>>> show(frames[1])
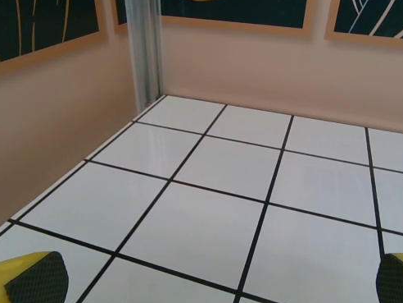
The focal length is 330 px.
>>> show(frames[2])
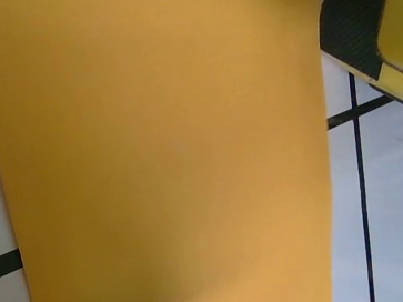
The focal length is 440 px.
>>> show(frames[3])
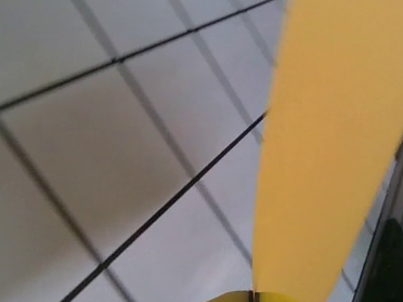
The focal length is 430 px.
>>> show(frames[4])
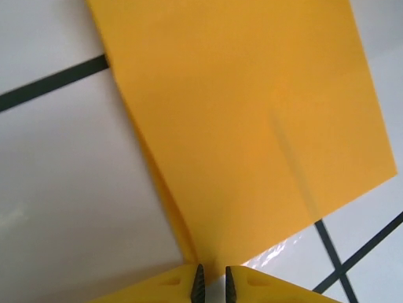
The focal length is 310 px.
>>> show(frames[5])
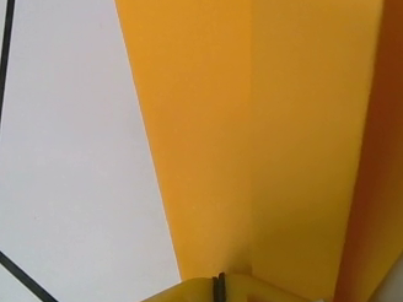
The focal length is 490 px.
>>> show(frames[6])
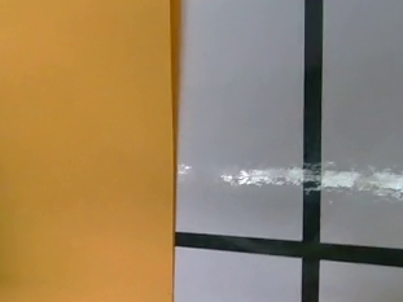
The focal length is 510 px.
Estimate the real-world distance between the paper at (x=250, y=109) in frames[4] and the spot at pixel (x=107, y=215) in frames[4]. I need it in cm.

5.5 cm

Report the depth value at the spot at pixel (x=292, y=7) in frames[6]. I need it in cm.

12.1 cm

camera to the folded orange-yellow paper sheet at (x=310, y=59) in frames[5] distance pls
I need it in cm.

7.6 cm

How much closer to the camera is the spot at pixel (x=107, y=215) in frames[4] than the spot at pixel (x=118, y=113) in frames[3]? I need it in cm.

20.5 cm

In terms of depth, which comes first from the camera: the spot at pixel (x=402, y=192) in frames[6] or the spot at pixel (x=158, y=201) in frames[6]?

the spot at pixel (x=402, y=192) in frames[6]

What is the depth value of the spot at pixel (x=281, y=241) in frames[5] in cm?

8.3 cm

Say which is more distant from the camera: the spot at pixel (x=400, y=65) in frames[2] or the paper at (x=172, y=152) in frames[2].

the paper at (x=172, y=152) in frames[2]

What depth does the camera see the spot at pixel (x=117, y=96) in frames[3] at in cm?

29.5 cm

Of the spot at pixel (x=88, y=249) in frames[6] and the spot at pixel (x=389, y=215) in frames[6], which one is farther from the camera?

the spot at pixel (x=88, y=249) in frames[6]

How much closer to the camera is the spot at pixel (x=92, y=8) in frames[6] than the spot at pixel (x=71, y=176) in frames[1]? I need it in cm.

19.7 cm

